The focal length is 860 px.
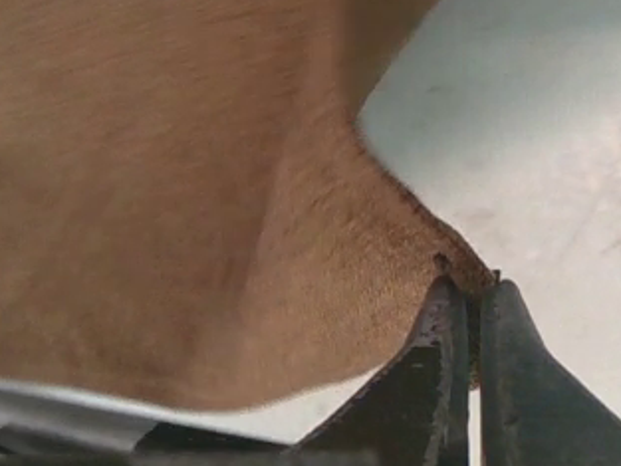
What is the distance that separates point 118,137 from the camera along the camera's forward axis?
0.306 metres

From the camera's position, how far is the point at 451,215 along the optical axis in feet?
0.768

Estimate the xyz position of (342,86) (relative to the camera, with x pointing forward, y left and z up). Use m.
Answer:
(0.224, -0.009, 0.038)

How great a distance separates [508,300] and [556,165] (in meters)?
0.079

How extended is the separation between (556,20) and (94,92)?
17.3 cm

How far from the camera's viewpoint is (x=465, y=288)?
140mm

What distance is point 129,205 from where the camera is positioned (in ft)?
1.034

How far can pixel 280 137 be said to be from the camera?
9.99 inches

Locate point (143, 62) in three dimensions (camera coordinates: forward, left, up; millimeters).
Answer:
(277, 50, 53)

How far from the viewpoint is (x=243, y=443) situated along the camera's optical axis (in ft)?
1.320

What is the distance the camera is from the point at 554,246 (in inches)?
8.49

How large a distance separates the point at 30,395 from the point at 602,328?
397mm

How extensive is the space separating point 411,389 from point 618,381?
0.151 meters

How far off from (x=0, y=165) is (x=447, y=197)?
0.200 meters

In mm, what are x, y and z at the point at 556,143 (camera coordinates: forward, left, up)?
(197, -59, 21)

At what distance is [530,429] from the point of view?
0.083 metres

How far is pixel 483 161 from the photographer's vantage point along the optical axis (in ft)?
0.706

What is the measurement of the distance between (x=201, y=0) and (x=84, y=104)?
0.080 m
